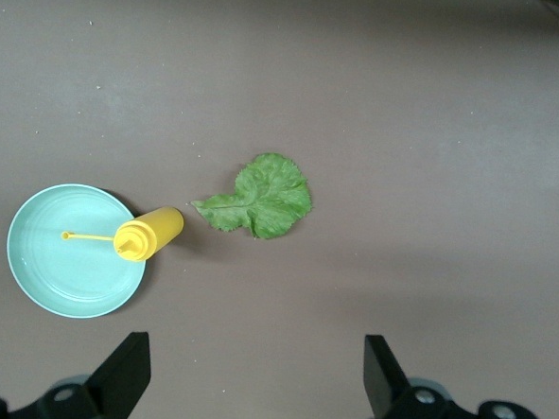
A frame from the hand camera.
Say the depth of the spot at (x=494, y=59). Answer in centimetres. 53.0 centimeters
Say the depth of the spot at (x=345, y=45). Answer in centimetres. 52.6 centimeters
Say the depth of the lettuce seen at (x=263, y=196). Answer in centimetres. 53.8 centimeters
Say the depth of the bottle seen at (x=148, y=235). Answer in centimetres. 42.5 centimeters
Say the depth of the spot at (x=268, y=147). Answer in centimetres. 54.1 centimeters
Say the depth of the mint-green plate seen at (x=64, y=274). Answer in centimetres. 55.3 centimeters
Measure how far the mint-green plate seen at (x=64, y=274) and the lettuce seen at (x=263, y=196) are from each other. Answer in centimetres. 32.4 centimeters
